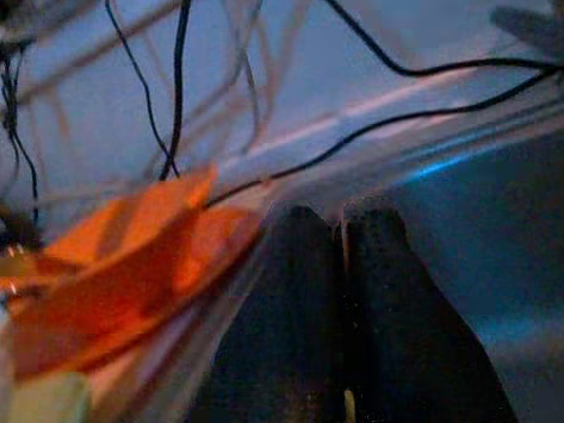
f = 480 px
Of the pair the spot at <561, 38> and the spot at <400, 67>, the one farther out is the spot at <400, 67>.
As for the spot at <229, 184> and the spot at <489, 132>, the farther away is the spot at <229, 184>.
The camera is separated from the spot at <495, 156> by 34.1 centimetres.
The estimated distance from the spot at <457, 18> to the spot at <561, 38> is 10.0 centimetres.
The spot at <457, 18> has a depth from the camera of 38.5 centimetres.
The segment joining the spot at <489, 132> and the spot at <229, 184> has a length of 28.2 centimetres.
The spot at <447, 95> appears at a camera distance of 41.0 centimetres.
